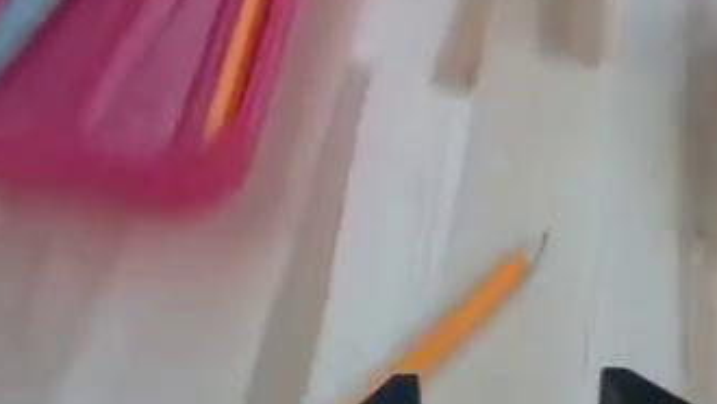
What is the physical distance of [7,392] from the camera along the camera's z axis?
0.183m

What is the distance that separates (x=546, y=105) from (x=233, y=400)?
0.144m

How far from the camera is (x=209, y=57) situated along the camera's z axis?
236mm

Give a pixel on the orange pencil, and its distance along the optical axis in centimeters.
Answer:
(461, 318), 20.0 centimeters

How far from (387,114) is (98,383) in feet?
0.391

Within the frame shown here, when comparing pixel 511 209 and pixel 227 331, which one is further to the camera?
pixel 511 209

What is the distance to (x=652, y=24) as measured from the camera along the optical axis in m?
0.272

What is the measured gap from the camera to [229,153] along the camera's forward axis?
22.1cm

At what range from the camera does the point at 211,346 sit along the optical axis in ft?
0.634

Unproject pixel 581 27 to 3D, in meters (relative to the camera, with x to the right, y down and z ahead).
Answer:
(0.085, -0.066, 0.266)

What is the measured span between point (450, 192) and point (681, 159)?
0.288ft

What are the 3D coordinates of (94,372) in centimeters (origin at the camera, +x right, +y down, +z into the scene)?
(-6.8, 4.4, 18.7)

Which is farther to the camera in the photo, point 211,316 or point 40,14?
point 40,14

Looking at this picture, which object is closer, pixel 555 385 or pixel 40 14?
pixel 555 385

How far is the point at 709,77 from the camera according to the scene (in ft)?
0.861

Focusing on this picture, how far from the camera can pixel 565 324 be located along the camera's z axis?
0.676ft

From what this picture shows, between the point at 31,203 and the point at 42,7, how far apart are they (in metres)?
0.065

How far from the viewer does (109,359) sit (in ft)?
0.620
